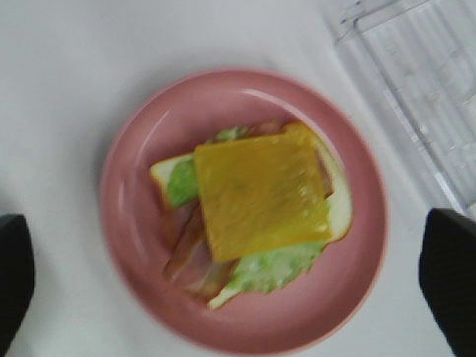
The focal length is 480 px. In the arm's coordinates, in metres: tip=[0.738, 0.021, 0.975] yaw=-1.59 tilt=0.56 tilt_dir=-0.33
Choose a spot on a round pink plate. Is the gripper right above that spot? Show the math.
Round pink plate: at (282, 321)
Where the gripper would land: (159, 217)
Offset right in the image ≈ 0.091 m
Offset up in the image ≈ -0.072 m
Image right, in the arm's axes = (cos(yaw), sin(yaw)) = (cos(-1.59), sin(-1.59)) = (-0.019, -1.000)
Image up, in the arm's axes = (-sin(yaw), cos(yaw)) = (1.000, -0.019)
Move = offset right · image right + offset up · image up = 0.091 · (-0.019, -1.000) + (-0.072) · (1.000, -0.019) = (-0.074, -0.090) m
New position = tip + move = (0.738, 0.021) + (-0.074, -0.090) = (0.664, -0.069) m
Distance to move = √((-0.074)² + (-0.090)²) = 0.117 m
Lined up (within 0.02 m)? 0.117 ≥ 0.02, so no
